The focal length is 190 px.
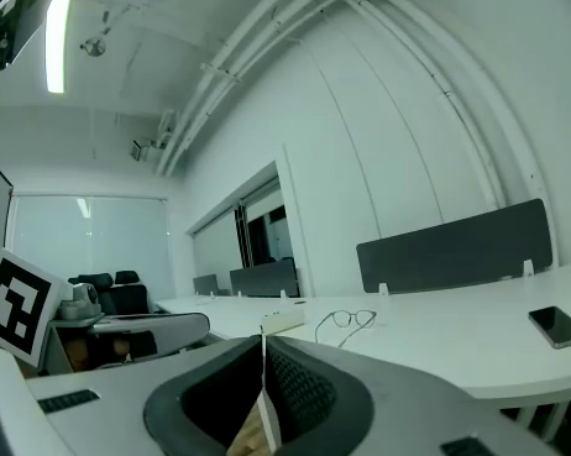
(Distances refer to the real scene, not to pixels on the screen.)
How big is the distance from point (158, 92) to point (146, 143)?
2.727 feet

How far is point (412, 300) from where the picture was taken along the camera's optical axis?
24.29 inches

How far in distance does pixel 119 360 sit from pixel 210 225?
2.551 m

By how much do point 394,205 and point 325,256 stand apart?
0.487 metres

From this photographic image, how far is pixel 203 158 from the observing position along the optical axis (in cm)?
244.2

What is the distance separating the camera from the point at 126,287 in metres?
1.830

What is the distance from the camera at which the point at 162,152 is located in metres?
2.548

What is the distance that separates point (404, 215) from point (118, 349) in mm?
1050

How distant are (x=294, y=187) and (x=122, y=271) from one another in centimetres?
243.5

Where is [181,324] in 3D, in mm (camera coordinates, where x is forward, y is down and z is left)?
(130, 81, 87)

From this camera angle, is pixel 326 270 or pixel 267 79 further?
pixel 267 79

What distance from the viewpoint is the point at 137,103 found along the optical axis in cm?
212.8

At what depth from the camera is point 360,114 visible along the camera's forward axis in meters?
1.003

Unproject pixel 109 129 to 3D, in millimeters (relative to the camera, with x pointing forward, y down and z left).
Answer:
(2209, -1783, 2925)

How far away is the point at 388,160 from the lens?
906mm

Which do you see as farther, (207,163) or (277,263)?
(207,163)

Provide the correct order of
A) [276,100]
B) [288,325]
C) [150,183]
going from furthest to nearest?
1. [150,183]
2. [276,100]
3. [288,325]

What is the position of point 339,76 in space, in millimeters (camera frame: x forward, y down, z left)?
(1083, -1028, -383)

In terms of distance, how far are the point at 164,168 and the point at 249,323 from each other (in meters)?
3.088

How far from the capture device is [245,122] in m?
1.773

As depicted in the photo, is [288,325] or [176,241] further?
[176,241]

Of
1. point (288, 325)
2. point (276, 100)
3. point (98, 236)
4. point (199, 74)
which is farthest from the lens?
point (199, 74)

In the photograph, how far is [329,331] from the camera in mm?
524
